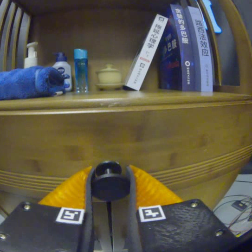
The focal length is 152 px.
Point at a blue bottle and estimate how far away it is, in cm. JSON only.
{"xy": [81, 69], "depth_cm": 40.6}
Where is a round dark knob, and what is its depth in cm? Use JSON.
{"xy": [109, 180], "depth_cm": 11.6}
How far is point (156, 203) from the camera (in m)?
0.079
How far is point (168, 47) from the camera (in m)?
0.354
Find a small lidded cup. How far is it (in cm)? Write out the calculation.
Position in the image: (109, 76)
Edges: (96, 77), (121, 77)
Apparent size = 121 - 96 = 25 px
Physical size ≈ 6.7 cm
Depth = focal length × physical size / apparent size = 152 × 6.7 / 25 = 40.7 cm
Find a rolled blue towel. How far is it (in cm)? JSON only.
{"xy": [17, 83], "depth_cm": 20.2}
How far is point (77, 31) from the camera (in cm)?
45.5
